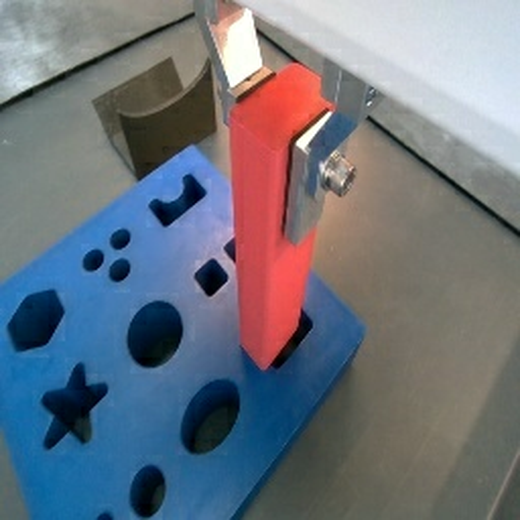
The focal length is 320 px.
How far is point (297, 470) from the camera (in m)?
0.247
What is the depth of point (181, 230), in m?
0.289
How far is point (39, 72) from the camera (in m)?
0.469
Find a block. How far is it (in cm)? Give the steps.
Pixel: (128, 388)
Opposite edges: (41, 256), (259, 486)
Apparent span = sqrt((259 - 41)^2 + (486 - 256)^2) = 317 px
Real span: about 23.1 cm
Distance from the camera = focal length * real span / apparent span = 320 * 23.1 / 317 = 23.3 cm
